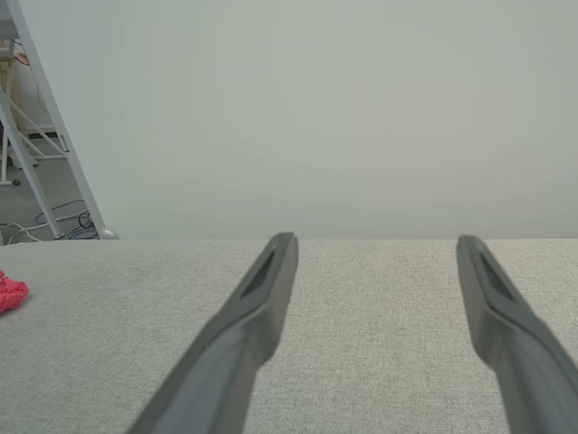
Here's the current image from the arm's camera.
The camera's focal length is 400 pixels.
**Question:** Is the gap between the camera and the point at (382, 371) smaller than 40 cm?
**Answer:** Yes

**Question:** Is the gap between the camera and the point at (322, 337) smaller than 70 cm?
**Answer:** Yes

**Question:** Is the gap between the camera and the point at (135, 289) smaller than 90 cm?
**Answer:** Yes

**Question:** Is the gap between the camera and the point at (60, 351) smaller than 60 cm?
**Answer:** Yes

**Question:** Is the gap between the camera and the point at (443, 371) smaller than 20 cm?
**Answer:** No

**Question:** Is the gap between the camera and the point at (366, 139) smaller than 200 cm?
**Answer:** Yes

